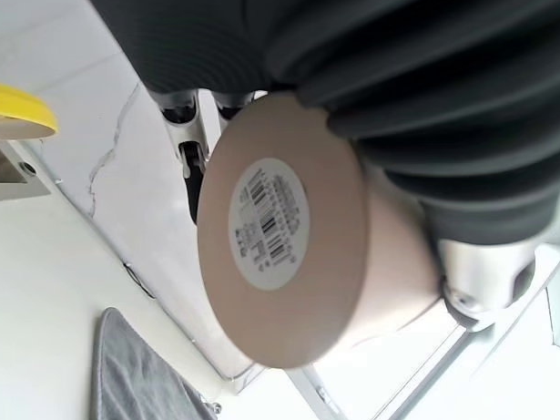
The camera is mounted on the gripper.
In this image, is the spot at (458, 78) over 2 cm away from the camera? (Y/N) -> Y.
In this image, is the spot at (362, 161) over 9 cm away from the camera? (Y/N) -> N.
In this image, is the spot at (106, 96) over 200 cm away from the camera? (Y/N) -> N.
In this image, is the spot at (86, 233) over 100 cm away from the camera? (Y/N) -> N.
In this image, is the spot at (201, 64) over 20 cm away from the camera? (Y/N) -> N.
